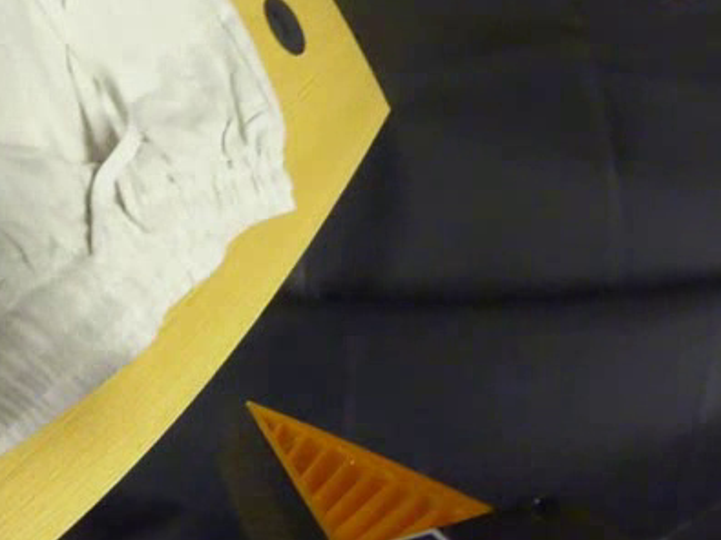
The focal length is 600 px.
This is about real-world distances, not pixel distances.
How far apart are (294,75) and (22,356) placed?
0.331 metres

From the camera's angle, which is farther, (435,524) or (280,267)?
(280,267)

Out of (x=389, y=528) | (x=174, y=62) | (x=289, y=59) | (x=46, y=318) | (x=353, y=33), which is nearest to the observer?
(x=389, y=528)

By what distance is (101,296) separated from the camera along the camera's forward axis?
0.209 m

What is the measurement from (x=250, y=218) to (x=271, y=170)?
37mm

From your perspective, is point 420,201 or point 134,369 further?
point 420,201

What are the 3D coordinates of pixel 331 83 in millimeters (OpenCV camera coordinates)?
(-19, -181, 491)

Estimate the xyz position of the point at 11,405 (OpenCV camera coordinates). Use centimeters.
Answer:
(-11.3, 5.9, 17.2)

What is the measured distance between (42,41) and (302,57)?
275mm

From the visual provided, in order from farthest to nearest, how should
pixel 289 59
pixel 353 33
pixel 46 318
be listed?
pixel 353 33 > pixel 289 59 > pixel 46 318

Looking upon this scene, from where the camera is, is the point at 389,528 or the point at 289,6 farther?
the point at 289,6

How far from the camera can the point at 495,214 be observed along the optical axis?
2.159 feet

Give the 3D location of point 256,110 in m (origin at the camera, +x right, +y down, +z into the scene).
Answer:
(-0.057, -0.102, 0.316)

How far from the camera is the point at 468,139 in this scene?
0.615 metres

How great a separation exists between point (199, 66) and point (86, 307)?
0.556ft

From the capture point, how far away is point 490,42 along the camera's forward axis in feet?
1.703

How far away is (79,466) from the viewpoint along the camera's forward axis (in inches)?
8.19

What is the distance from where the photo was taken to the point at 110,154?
21.9 centimetres

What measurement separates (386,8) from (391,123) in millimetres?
151

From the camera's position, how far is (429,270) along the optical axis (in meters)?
0.756

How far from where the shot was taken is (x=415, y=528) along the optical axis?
0.101 metres

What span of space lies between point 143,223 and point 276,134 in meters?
0.125

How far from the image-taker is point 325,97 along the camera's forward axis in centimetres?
47.1
